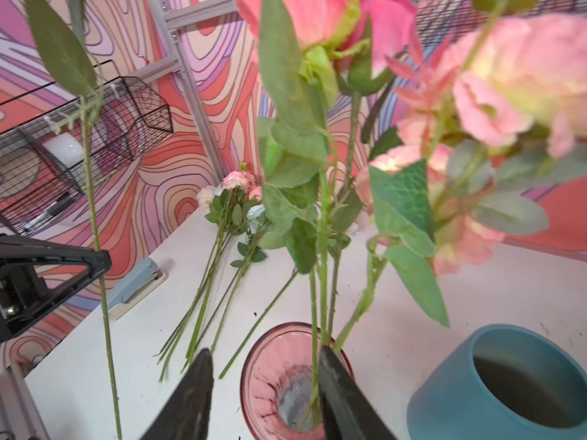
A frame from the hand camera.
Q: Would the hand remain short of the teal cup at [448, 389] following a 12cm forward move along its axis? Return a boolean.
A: false
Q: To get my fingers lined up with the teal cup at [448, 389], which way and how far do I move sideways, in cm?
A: 16.5cm to the right
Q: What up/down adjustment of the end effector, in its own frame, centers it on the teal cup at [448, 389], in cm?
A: 13.7cm down
